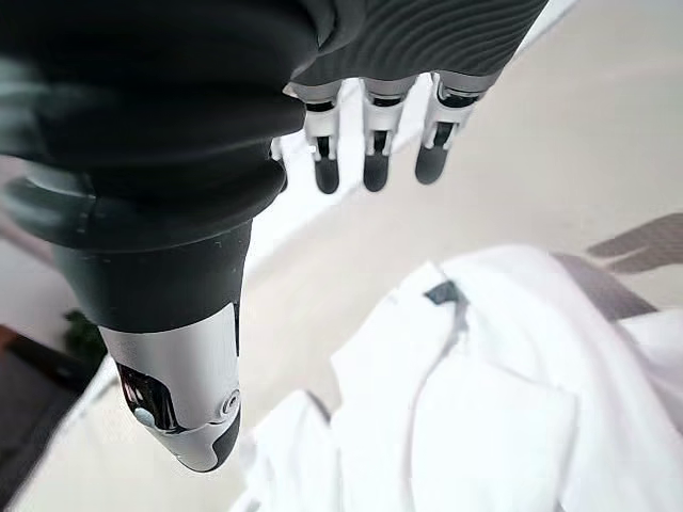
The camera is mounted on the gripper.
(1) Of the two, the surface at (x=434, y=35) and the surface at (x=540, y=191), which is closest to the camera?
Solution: the surface at (x=434, y=35)
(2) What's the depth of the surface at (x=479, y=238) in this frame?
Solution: 23.3 centimetres
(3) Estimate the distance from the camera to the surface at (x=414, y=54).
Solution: 8.8 centimetres
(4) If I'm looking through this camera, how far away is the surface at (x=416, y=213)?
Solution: 29.6 centimetres
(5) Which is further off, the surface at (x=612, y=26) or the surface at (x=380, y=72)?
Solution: the surface at (x=612, y=26)
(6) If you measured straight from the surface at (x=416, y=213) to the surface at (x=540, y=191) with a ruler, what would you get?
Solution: 9.5 centimetres
